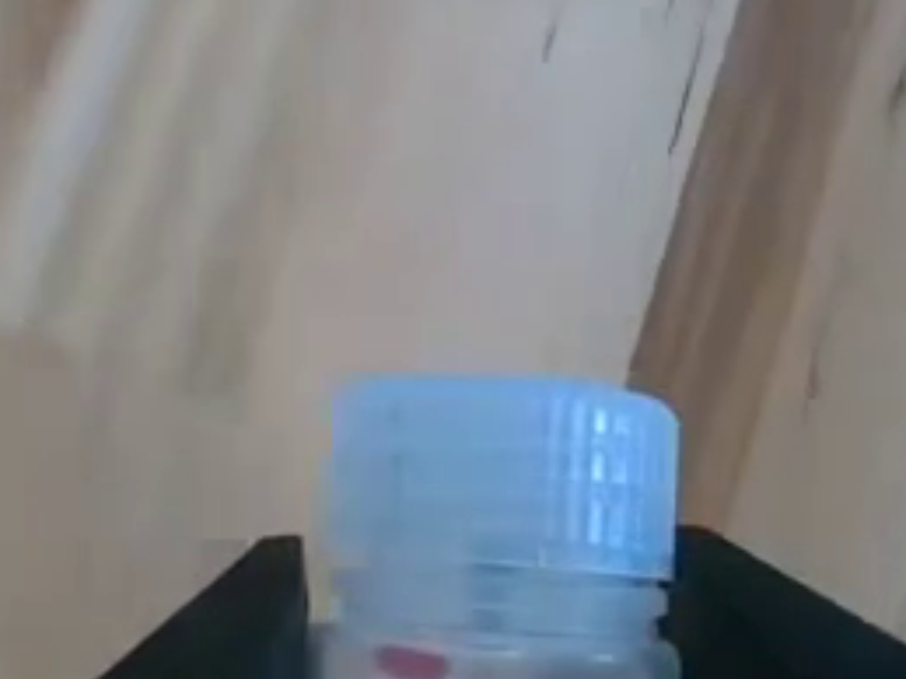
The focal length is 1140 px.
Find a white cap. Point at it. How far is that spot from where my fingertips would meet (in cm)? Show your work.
Where the fingertips would meet: at (493, 580), depth ≈ 10.9 cm
White cap: at (494, 470), depth ≈ 9.6 cm
Forward = object depth − fingertip depth = 9.6 − 10.9 = -1.3 cm
Right of the fingertips ≈ -0.1 cm
Down from the fingertips ≈ -1.1 cm
Total distance = √(forward² + right² + down²) = √((-1.3)² + (-0.1)² + (-1.1)²) = 1.7 cm
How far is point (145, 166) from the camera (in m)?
0.155
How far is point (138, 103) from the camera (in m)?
0.157
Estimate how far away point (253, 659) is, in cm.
7.8
